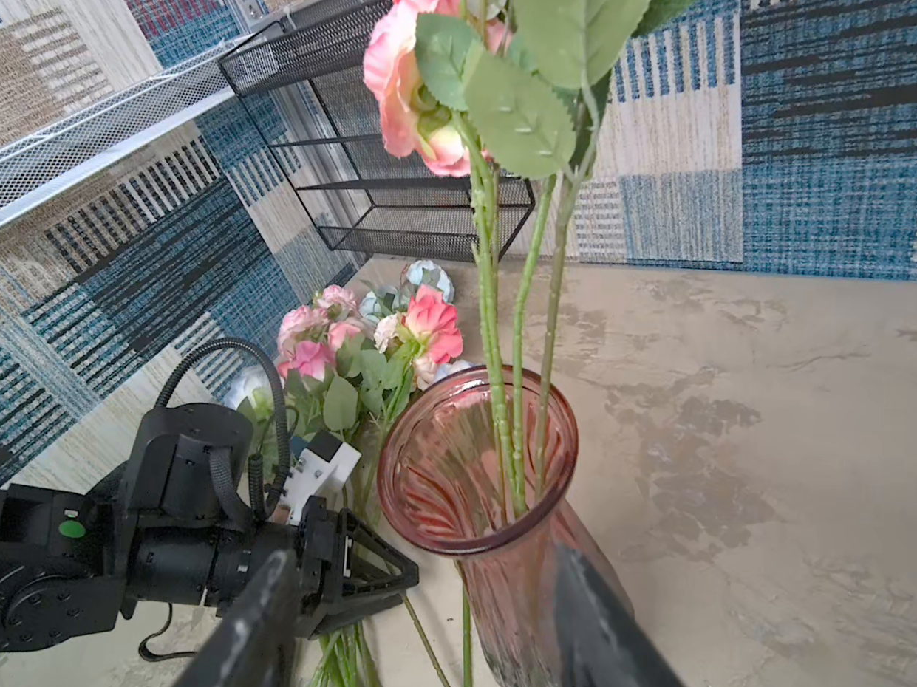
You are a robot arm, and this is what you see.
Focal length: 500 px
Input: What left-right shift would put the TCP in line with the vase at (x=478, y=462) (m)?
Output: Right by 0.03 meters.
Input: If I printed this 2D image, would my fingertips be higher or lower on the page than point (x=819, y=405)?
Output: Lower.
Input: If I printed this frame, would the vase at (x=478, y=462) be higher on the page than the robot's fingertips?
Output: Yes.
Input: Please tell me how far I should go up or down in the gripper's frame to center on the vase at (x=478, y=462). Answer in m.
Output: Down by 0.11 meters.
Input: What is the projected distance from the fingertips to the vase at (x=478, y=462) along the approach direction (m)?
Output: 0.14 meters.
